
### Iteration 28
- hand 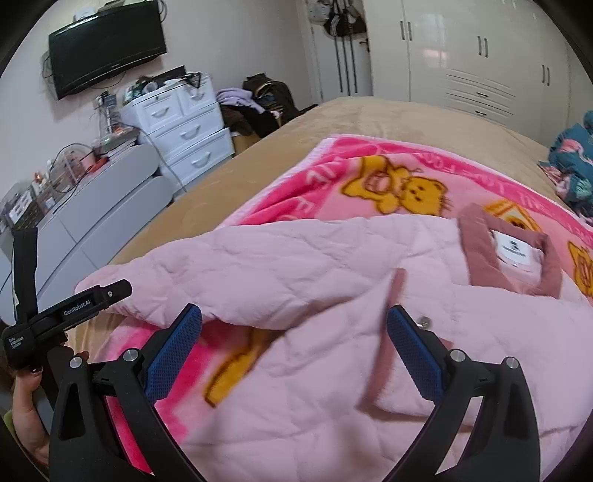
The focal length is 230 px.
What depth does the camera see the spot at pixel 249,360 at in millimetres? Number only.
229
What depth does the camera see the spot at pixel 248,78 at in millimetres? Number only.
1691
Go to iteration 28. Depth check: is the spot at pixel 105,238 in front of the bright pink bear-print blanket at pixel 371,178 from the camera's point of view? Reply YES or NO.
NO
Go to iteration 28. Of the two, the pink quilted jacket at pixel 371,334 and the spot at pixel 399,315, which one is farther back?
pink quilted jacket at pixel 371,334

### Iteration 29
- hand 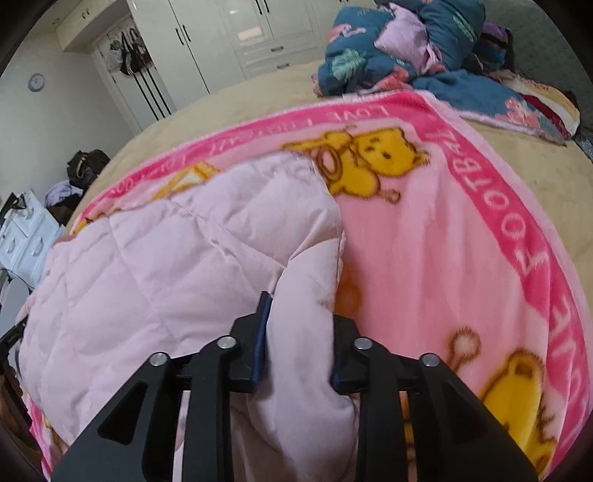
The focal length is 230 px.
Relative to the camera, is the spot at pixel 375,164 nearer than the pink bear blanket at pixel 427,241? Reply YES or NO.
NO

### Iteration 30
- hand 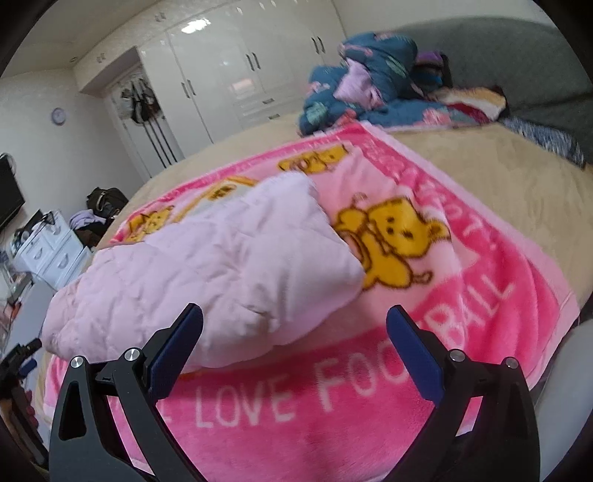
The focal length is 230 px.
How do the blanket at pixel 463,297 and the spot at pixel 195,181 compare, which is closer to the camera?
blanket at pixel 463,297
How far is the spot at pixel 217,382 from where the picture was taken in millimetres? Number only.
212
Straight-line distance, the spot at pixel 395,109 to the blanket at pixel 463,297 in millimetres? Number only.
827
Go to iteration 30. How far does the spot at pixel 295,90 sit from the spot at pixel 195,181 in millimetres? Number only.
2176

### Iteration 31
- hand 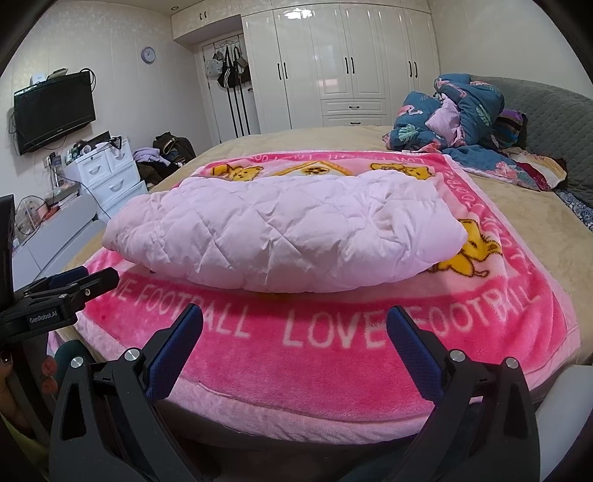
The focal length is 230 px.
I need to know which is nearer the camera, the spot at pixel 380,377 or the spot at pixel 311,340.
spot at pixel 380,377
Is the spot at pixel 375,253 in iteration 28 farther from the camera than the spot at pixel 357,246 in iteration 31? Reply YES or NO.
YES
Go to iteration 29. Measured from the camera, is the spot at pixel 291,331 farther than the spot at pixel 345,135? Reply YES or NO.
NO
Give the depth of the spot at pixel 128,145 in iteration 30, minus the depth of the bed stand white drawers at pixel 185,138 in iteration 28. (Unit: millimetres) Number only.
1453
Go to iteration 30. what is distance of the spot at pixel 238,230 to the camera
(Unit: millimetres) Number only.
258
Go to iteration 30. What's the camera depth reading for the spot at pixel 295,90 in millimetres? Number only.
2250
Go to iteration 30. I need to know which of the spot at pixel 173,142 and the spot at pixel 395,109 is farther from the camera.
spot at pixel 173,142
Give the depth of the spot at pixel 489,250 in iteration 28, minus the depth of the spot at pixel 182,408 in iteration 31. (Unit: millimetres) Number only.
47
